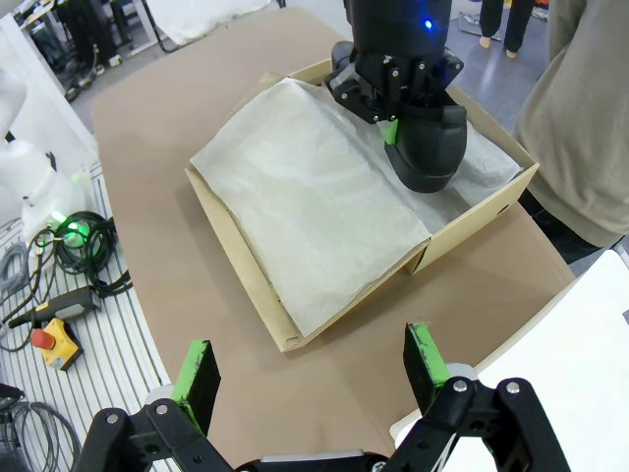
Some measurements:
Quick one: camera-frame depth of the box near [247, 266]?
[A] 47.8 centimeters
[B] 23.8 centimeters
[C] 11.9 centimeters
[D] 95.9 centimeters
A
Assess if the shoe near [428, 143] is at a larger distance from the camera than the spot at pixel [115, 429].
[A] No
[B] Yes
B
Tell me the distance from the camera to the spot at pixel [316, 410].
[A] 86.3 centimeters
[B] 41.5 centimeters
B
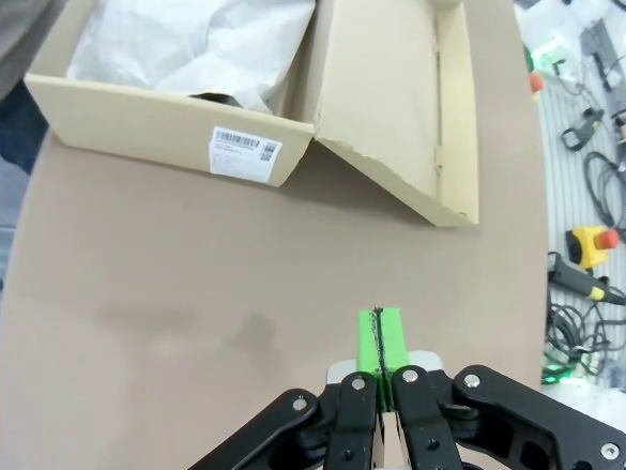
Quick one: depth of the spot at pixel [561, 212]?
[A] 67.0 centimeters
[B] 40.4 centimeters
A
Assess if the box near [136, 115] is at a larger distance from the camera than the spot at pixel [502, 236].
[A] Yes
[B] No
B
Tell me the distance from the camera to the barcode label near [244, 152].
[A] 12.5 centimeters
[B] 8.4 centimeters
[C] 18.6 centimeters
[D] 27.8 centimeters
D
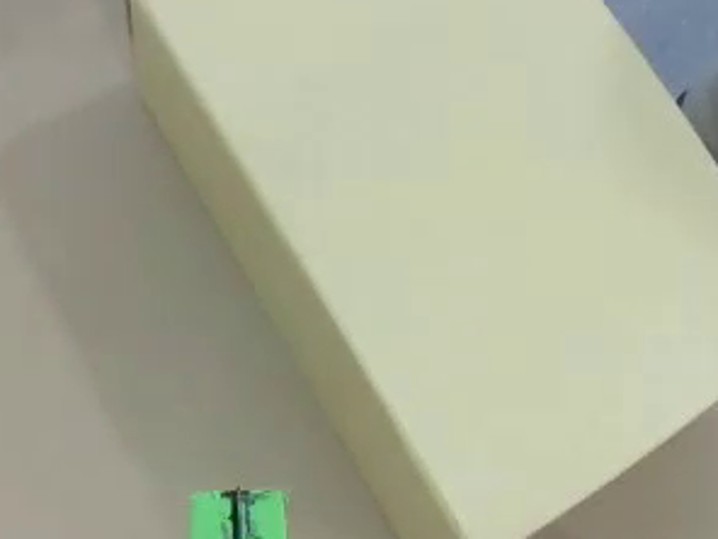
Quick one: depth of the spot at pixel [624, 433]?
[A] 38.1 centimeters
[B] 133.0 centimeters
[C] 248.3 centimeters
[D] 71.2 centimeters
A
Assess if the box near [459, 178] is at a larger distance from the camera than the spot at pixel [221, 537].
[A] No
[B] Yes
B
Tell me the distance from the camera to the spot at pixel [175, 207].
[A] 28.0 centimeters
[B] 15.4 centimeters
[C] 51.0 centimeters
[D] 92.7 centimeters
C
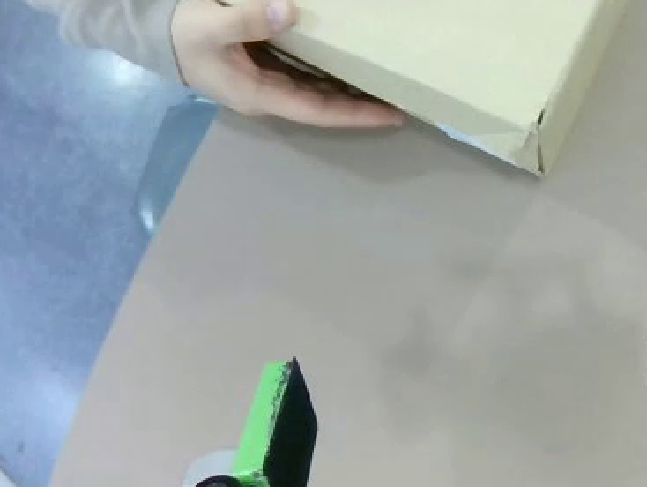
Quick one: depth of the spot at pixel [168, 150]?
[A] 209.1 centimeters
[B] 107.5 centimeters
B
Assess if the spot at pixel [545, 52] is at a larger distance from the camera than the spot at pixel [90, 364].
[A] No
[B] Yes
A
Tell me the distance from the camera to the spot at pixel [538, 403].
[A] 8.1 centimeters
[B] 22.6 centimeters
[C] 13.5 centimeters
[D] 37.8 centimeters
D
